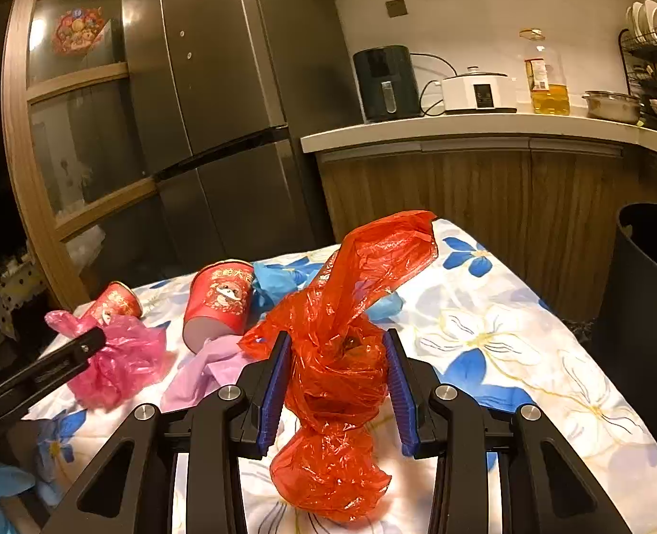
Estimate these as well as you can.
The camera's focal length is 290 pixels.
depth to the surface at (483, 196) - 0.670 meters
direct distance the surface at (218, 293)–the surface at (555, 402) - 0.274 meters
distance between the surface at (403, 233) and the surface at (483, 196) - 0.690 meters
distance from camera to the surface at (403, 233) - 0.116 meters
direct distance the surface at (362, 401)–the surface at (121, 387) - 0.225 meters
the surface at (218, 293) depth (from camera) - 0.239 meters
